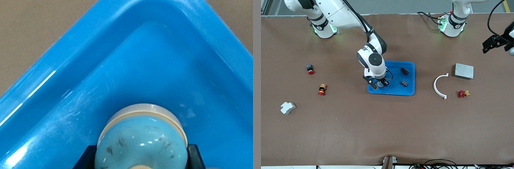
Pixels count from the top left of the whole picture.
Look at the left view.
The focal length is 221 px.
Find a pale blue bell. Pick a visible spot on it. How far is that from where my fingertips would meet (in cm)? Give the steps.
Where the fingertips would meet: pixel (141, 153), depth ≈ 16.4 cm
Pale blue bell: pixel (141, 156), depth ≈ 11.8 cm
Forward = object depth - fingertip depth = 11.8 - 16.4 = -4.6 cm
Right of the fingertips ≈ 0.3 cm
Down from the fingertips ≈ -1.5 cm
Distance = √(forward² + right² + down²) = √((-4.6)² + 0.3² + (-1.5)²) = 4.8 cm
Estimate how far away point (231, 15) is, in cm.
15.6
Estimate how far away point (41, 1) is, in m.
0.153
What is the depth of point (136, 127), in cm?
12.4
